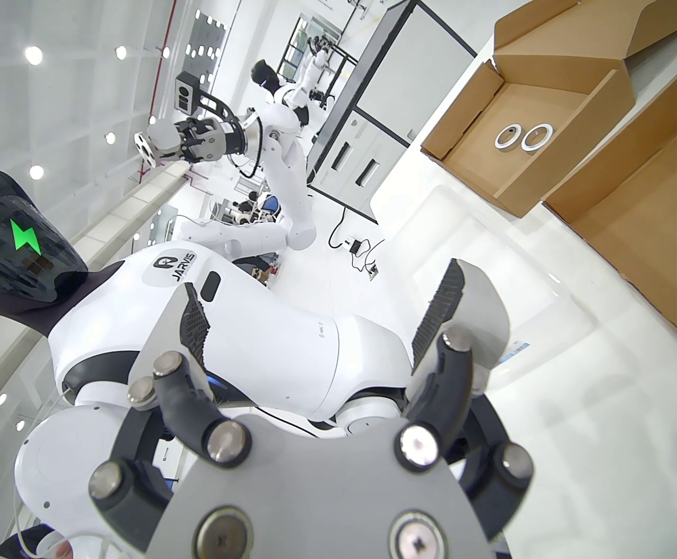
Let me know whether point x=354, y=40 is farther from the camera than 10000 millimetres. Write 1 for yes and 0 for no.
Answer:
0
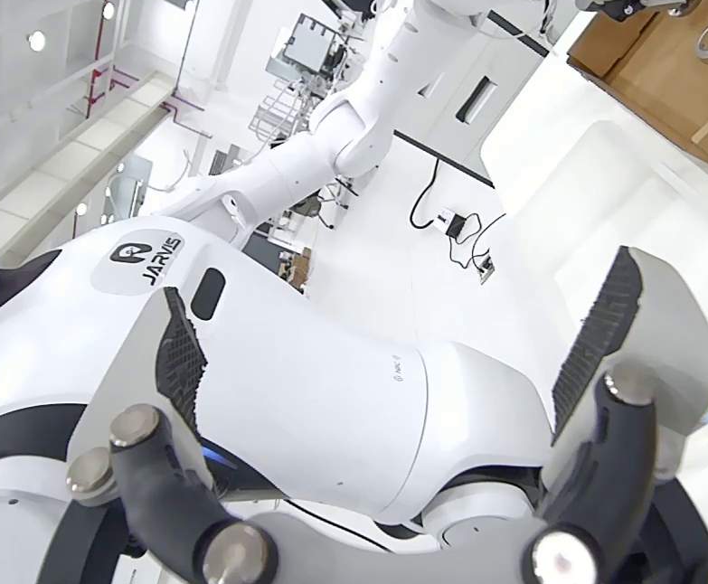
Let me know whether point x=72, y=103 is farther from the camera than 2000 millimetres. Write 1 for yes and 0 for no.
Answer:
1
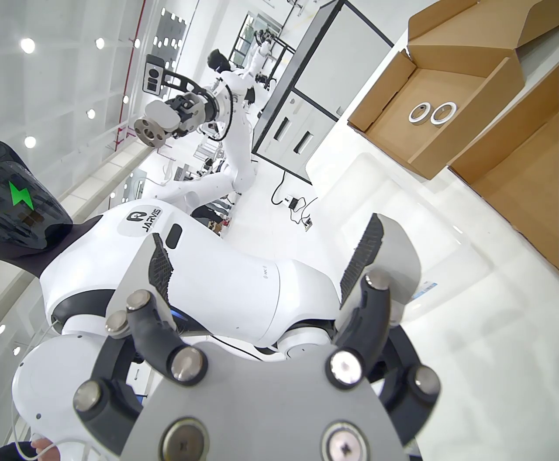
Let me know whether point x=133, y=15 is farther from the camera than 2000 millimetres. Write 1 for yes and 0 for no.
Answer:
1
